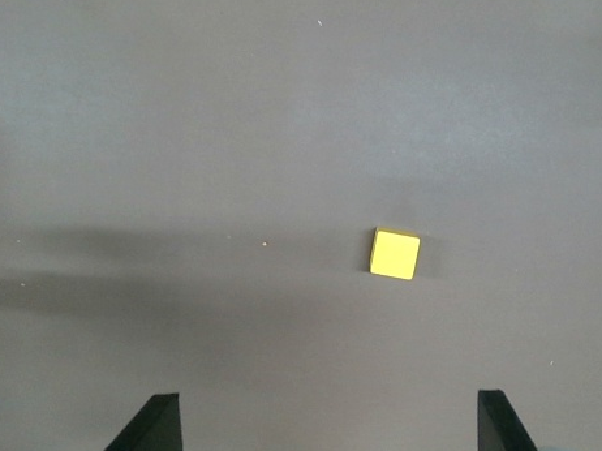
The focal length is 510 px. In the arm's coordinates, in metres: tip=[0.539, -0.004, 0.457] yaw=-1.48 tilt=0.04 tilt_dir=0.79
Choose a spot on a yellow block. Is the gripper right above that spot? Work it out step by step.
Yellow block: at (395, 247)
Spot straight below the gripper: (361, 234)
Gap right in the picture ≈ 0.040 m
Gap up in the picture ≈ -0.009 m
Picture right, in the arm's axes = (cos(yaw), sin(yaw)) = (cos(-1.48), sin(-1.48)) = (0.091, -0.996)
Picture up, in the arm's axes = (-sin(yaw), cos(yaw)) = (0.996, 0.091)
Move = gap right × picture right + gap up × picture up = 0.040 × (0.091, -0.996) + (-0.009) × (0.996, 0.091) = (-0.005, -0.041) m
Goal = tip + move = (0.539, -0.004) + (-0.005, -0.041) = (0.534, -0.045) m
Distance to move = √((-0.005)² + (-0.041)²) = 0.041 m
Lined up (within 0.02 m)? 0.041 ≥ 0.02, so no
